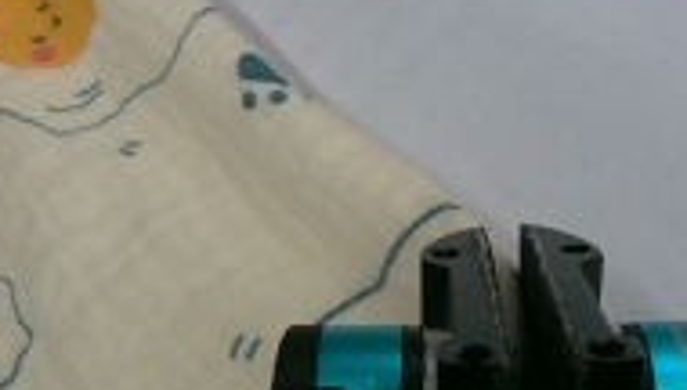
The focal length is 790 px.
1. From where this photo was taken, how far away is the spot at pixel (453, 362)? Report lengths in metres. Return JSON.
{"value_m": 0.074}
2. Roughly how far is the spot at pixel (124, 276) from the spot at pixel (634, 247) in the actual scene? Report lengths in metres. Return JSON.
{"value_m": 0.085}
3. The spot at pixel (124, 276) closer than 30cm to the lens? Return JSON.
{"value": true}
